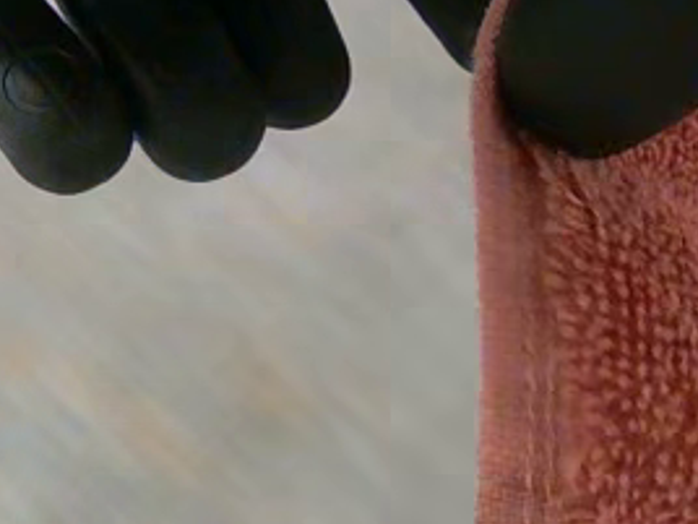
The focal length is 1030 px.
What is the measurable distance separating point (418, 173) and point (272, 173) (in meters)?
0.079

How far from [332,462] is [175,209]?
155 mm

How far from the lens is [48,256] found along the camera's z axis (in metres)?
0.528

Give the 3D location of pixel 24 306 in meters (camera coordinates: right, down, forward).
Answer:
(-0.168, 0.023, 0.525)

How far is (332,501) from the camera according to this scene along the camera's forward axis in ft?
1.765

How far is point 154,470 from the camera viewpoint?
52.9cm

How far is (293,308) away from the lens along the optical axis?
54.1 cm

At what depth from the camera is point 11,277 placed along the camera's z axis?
525 millimetres

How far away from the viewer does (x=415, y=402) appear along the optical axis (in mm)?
545

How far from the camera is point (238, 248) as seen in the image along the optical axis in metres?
0.540

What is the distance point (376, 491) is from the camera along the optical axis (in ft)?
1.771

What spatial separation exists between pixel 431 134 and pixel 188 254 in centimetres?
14.7

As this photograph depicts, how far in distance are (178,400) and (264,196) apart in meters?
0.115

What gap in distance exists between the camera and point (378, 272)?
54.9cm

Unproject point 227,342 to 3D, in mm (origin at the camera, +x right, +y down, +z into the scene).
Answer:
(-63, 41, 536)

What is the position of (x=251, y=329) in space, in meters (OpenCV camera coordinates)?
(-0.051, 0.035, 0.538)

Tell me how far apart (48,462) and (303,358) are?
5.53 inches
